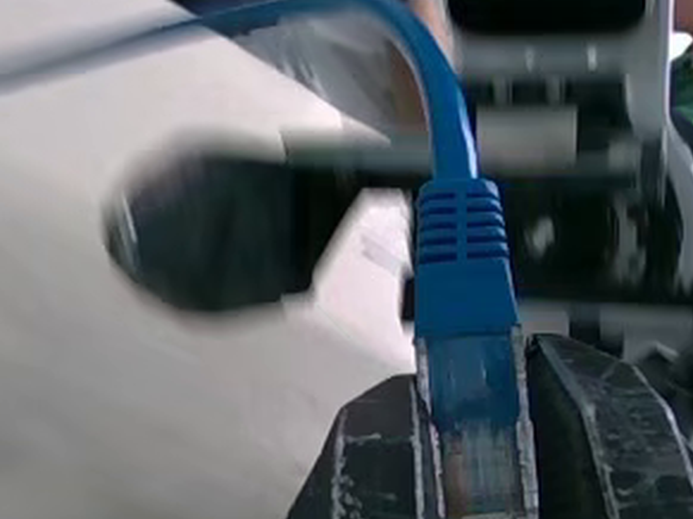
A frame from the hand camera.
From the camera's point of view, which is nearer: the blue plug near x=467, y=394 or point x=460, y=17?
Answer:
The blue plug near x=467, y=394
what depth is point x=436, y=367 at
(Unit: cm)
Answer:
Approximately 9.1cm
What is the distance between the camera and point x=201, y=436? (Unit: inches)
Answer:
Approximately 10.5in
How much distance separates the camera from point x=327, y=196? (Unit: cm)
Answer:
Approximately 19.7cm
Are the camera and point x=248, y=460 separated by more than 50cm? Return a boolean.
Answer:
False
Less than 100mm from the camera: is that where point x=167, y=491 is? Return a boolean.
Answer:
False
